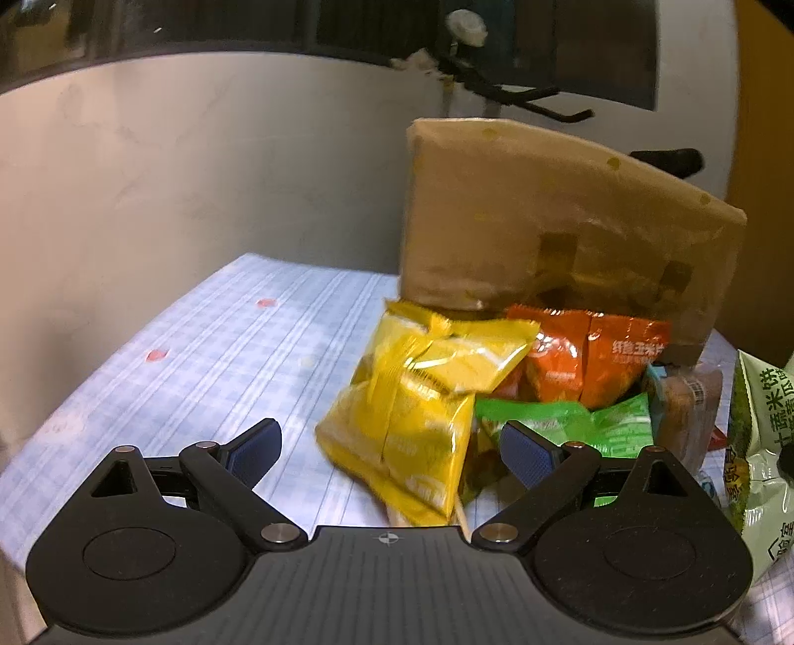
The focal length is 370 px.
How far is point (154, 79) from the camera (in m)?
0.66
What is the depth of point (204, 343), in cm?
37.2
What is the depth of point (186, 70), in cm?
70.6
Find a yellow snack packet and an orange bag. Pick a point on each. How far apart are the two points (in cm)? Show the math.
Yellow snack packet: pixel (398, 428), depth: about 21.0 cm
Orange bag: pixel (555, 359), depth: about 22.8 cm
Gap across the image: about 11.1 cm
Depth gap = 22.8 - 21.0 = 1.8 cm
Distance = sqrt(gap across the image^2 + depth gap^2) = sqrt(11.1^2 + 1.8^2) = 11.2 cm
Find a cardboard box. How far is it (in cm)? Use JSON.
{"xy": [516, 211], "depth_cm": 24.1}
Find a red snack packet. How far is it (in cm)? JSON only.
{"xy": [621, 343], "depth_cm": 22.3}
